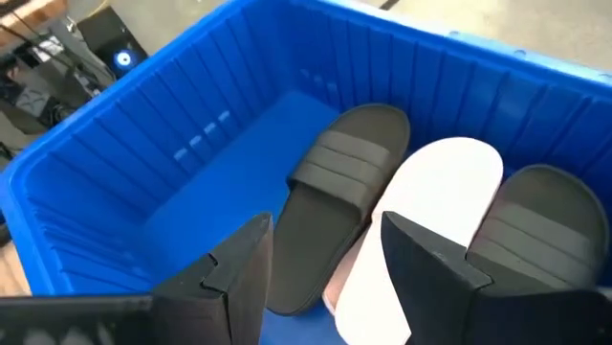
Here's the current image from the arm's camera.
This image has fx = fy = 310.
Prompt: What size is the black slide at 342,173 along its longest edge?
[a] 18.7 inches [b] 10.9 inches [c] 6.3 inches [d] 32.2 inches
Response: [b] 10.9 inches

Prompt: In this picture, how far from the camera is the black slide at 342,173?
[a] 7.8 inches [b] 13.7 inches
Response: [b] 13.7 inches

